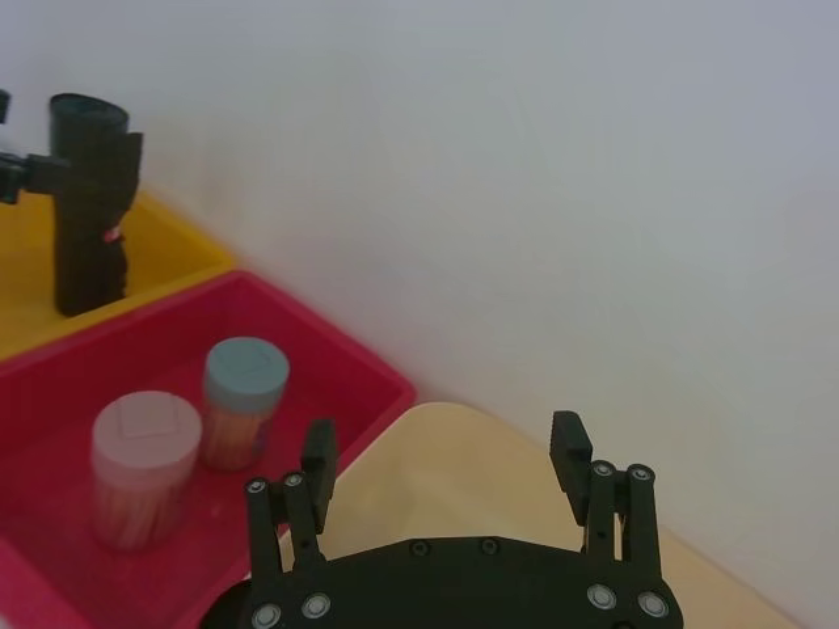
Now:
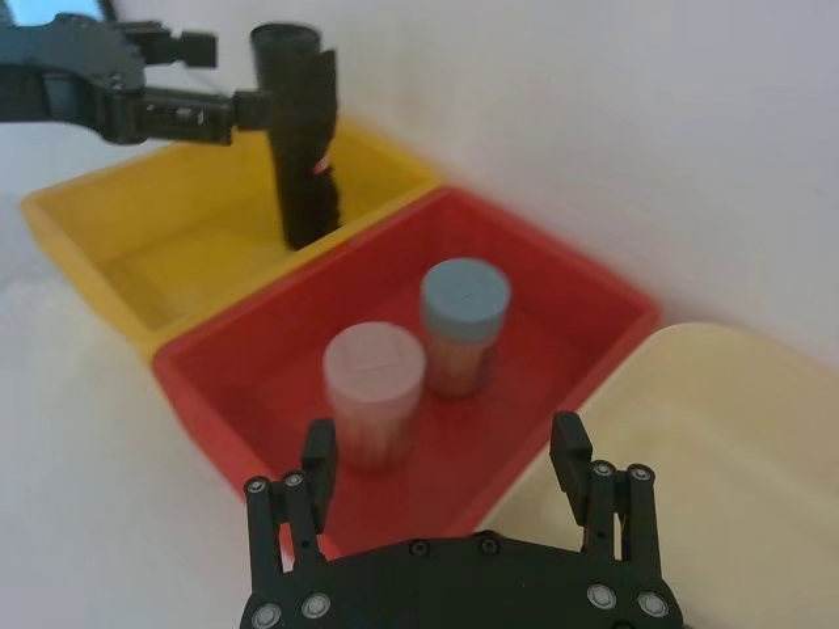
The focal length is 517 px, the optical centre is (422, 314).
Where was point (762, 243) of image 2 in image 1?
[527, 320]
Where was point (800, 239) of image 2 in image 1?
[552, 319]
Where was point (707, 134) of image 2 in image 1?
[486, 231]
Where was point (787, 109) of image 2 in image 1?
[539, 221]
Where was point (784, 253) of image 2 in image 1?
[542, 330]
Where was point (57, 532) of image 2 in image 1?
out of view
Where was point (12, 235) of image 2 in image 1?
out of view
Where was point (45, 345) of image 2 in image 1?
out of view
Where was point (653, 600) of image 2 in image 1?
on the gripper
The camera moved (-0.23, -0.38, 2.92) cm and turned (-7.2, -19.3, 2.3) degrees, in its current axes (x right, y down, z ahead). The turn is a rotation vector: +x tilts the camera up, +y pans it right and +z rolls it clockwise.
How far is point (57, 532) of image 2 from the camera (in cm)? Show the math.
Match in image 1: out of view, so can't triangulate
Estimated depth ≈ 28.1 cm
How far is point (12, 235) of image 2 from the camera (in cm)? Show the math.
Match in image 1: out of view, so can't triangulate
Estimated depth ≈ 41.1 cm
